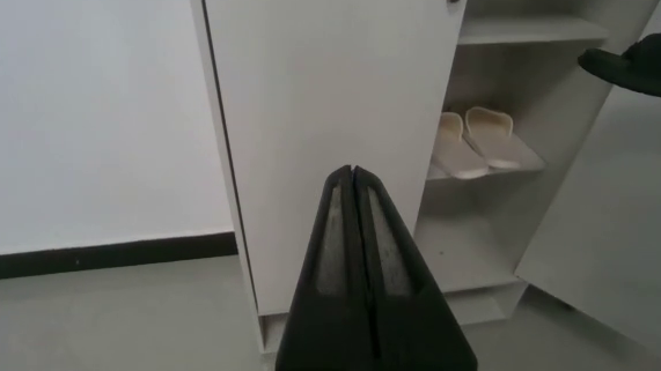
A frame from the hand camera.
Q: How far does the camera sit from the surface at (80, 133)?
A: Maybe 69.2 cm.
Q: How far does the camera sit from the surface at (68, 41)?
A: Maybe 60.2 cm.
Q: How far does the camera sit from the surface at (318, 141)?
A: Maybe 47.8 cm.
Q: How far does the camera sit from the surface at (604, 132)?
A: Maybe 55.3 cm.
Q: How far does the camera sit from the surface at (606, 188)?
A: Maybe 57.9 cm.
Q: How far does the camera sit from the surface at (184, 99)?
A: Maybe 69.6 cm.
